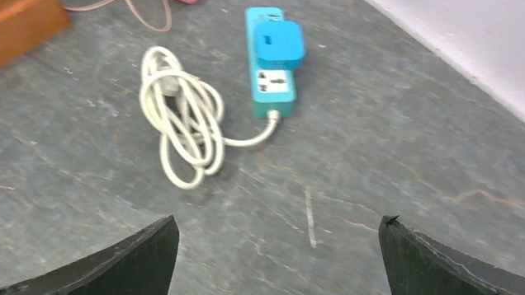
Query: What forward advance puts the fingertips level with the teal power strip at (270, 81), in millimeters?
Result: 276 mm
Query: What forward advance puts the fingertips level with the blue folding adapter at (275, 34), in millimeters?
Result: 331 mm
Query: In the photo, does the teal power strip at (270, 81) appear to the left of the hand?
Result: Yep
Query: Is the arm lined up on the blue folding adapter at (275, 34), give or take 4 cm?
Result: Nope
